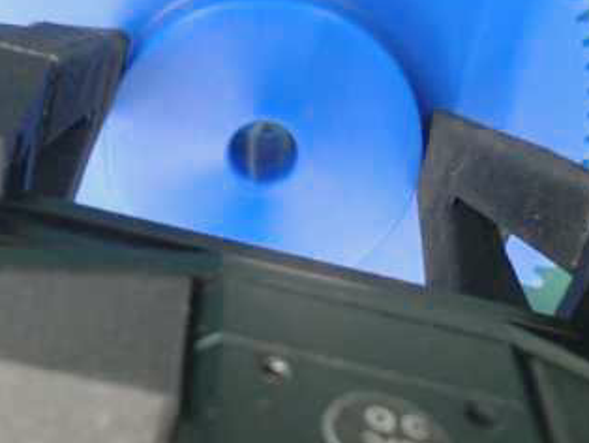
Give me the depth of the point at (295, 404). (Unit: meters) A rough figure will do. roughly 0.09m
Between the point at (192, 19) and the point at (295, 404), how far is it? (Unit: meters) A rough figure will do. roughly 0.10m
From where this photo was taken, how far away is the point at (192, 19)? (Unit: meters) A rough figure will do. roughly 0.17m
Find the distance between the point at (552, 209) and the camera. (Unit: meters) A rough figure will do. roughly 0.15m
Which sits closer to the camera, the point at (272, 237) or the point at (173, 368), in this frame? the point at (173, 368)
Quick one: depth of the point at (134, 276)? (Unit: meters) A rough figure will do. roughly 0.10m
